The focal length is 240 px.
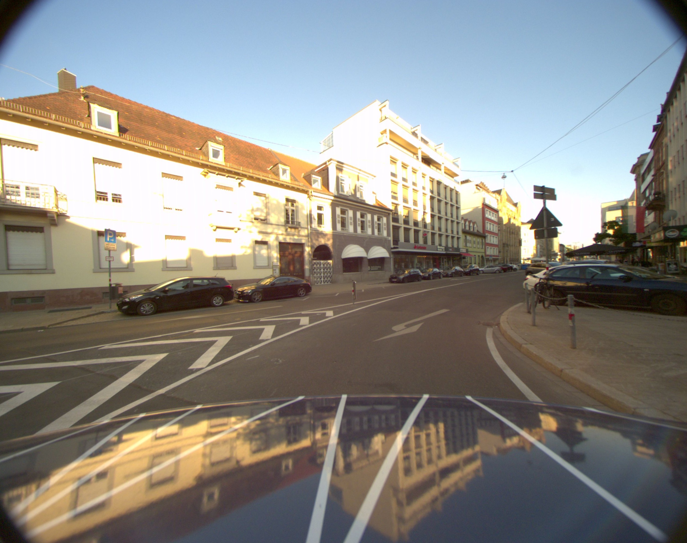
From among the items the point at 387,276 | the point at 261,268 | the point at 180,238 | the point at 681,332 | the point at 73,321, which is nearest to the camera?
the point at 681,332

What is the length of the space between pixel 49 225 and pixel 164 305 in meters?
6.62

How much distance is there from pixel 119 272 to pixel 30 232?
3298 mm

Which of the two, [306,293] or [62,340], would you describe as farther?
[306,293]

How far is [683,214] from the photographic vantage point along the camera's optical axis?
64.5 ft

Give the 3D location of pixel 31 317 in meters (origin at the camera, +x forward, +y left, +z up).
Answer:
(9.73, 12.65, -1.74)

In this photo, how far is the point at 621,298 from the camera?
6979mm

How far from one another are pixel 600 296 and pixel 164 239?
1959cm

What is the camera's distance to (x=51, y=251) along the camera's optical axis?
1089 cm

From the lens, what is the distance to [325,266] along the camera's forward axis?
74.0 ft

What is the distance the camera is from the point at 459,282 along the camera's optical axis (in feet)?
73.4

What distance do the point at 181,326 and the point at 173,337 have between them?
5.69ft

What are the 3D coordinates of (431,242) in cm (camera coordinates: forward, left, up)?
(3730, -1332, 485)

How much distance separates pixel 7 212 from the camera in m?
9.81

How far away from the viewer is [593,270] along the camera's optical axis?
7767mm

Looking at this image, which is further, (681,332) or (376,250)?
(376,250)

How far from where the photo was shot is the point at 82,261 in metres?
11.6

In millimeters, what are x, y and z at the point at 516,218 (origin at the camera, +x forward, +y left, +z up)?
(79568, -56625, 18242)

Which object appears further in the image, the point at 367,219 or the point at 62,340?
the point at 367,219

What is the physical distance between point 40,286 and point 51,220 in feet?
9.80

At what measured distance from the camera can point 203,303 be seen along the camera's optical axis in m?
11.1

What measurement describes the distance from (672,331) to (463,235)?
150ft

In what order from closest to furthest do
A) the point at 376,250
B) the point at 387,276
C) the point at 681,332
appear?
the point at 681,332, the point at 376,250, the point at 387,276
